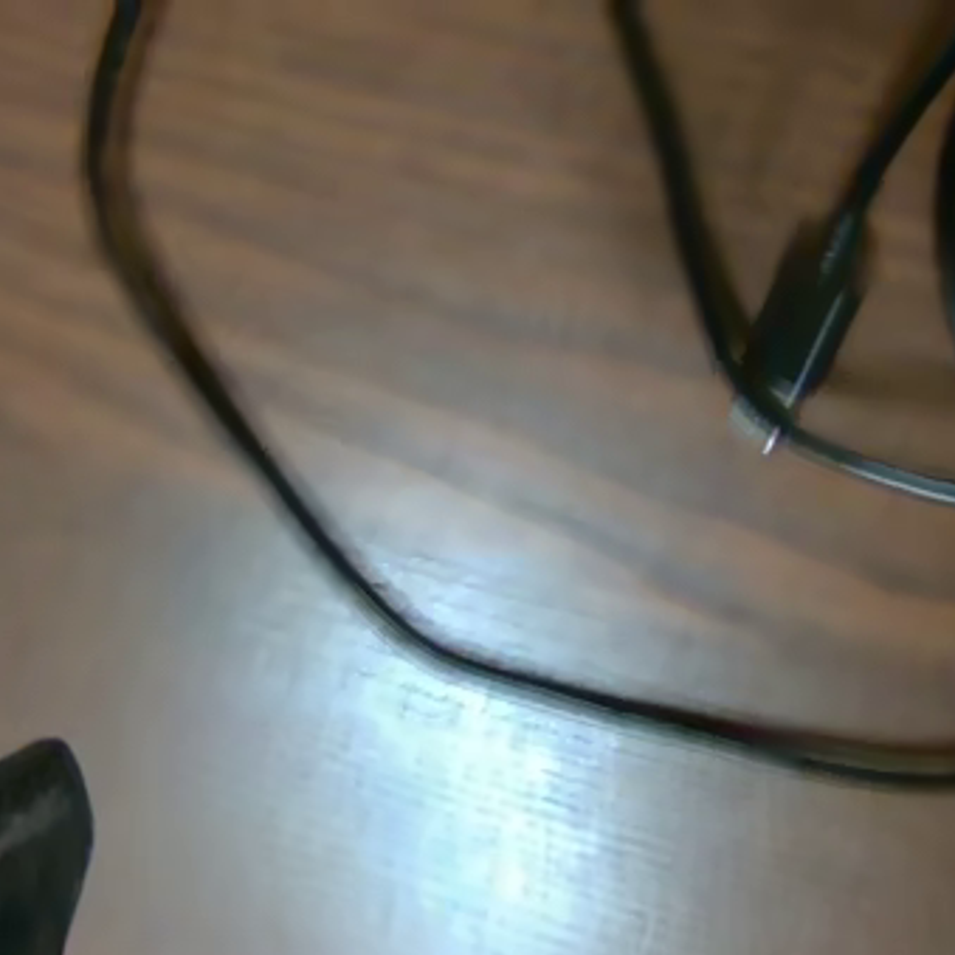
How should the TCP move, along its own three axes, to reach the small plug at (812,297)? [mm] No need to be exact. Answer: 52 to the right, then 36 up, then 99 forward
